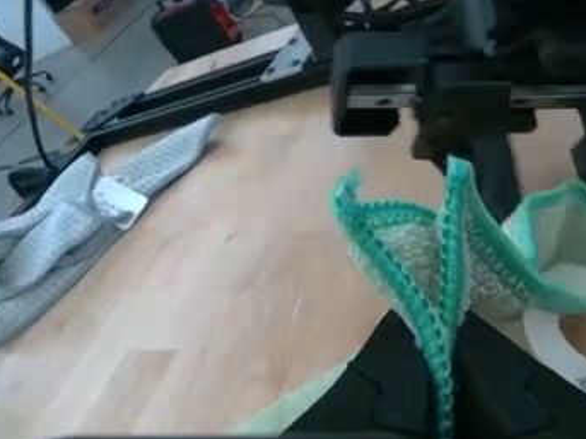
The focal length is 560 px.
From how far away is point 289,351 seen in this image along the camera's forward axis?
302mm

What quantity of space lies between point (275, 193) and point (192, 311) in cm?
11.0

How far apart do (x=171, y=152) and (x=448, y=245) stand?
0.492 meters

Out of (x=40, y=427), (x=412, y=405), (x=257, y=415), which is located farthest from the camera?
(x=40, y=427)

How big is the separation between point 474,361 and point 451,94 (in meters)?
0.154

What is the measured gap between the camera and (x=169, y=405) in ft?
1.061

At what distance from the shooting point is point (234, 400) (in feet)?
0.975

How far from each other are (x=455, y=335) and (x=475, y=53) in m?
0.164

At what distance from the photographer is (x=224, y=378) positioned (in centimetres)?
31.5

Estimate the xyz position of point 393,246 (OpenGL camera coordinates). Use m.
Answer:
(0.018, -0.005, -0.094)

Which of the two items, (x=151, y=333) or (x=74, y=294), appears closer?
(x=151, y=333)

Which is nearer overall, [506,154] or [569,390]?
[569,390]

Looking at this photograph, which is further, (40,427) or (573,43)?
(40,427)

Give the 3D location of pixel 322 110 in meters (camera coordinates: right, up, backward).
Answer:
(0.027, 0.097, -0.494)

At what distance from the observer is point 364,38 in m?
0.220

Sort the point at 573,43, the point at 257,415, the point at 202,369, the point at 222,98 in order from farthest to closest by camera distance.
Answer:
the point at 222,98 > the point at 202,369 > the point at 257,415 > the point at 573,43

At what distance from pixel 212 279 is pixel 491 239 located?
30.4cm

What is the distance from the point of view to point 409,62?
0.210 m

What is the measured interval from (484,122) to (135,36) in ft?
17.294

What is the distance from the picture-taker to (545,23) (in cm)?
20.6

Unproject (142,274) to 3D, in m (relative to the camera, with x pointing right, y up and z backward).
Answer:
(-0.114, -0.043, -0.451)

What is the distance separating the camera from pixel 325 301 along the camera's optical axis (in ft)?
1.031

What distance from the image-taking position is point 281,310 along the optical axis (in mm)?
330
